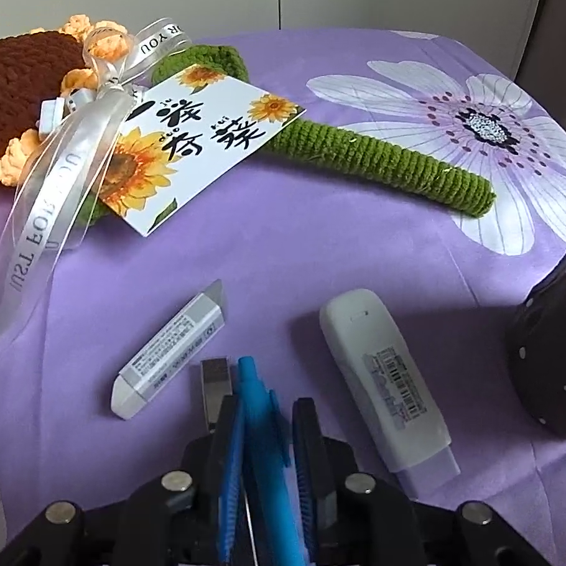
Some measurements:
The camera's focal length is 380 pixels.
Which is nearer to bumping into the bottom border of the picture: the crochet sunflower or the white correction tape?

the white correction tape

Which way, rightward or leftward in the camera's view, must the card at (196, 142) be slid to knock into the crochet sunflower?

leftward

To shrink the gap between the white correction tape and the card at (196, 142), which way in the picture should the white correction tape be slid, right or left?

left

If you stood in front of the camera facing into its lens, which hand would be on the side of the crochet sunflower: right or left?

right

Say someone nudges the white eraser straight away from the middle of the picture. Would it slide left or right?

left

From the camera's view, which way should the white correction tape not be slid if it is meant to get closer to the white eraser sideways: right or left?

right

